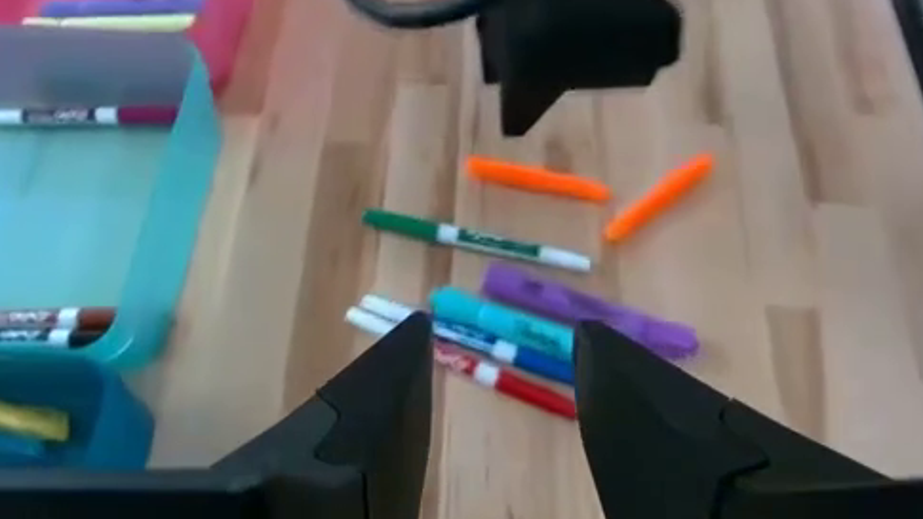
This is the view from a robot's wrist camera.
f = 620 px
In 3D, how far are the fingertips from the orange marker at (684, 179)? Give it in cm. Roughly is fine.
30

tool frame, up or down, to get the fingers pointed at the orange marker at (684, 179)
down

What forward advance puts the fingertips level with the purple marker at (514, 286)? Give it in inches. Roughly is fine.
9

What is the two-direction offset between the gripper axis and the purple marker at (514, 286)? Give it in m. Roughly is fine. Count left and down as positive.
(-0.02, 0.08)

